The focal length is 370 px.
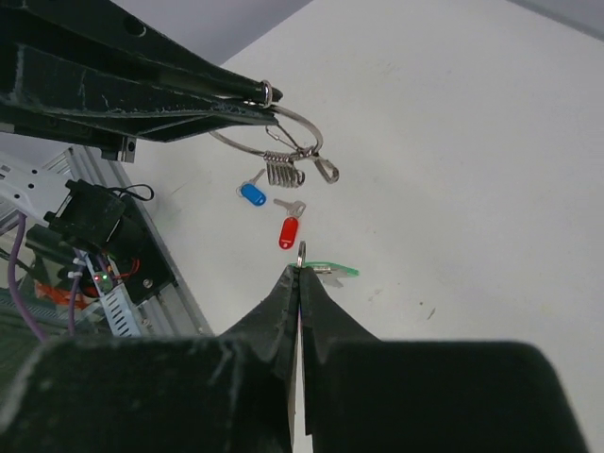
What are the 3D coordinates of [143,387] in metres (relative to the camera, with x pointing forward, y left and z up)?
(0.031, 0.014, -0.014)

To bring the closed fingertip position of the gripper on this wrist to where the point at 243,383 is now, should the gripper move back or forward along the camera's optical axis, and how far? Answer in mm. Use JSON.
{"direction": "back", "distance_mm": 117}

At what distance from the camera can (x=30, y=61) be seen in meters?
0.133

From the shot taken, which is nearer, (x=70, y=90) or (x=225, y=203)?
(x=70, y=90)

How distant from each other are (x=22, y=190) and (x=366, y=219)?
0.427 m

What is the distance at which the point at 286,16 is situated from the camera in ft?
2.638

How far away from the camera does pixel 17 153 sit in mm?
687

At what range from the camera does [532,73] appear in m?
0.544

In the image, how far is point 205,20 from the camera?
71.6 cm

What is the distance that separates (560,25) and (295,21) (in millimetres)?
460

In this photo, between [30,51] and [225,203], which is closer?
[30,51]

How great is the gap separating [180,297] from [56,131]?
388 mm

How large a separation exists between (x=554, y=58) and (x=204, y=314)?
0.635 m

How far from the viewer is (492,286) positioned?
1.406 feet

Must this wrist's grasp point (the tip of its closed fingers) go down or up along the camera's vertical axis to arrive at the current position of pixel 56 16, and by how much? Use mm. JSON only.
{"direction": "up", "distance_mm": 97}

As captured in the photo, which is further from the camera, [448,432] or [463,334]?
[463,334]

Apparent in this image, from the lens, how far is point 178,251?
56.0cm

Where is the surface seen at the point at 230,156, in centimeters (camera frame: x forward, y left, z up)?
(61.9, 12.2, 12.3)

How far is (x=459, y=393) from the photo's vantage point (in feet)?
0.102

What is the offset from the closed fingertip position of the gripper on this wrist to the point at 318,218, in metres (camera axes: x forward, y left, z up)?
(0.376, -0.023, 0.033)

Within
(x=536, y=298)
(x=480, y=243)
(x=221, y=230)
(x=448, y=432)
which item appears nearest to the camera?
(x=448, y=432)

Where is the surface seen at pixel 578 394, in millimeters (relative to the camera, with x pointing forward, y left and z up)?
(365, -275, -165)

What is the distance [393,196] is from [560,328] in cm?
24.7

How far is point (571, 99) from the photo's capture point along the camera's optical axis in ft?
1.667

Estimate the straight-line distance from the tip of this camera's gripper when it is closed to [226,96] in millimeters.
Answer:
105

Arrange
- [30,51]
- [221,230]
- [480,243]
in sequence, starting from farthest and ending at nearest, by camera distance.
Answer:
[221,230] → [480,243] → [30,51]

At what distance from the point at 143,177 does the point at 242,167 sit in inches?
7.35
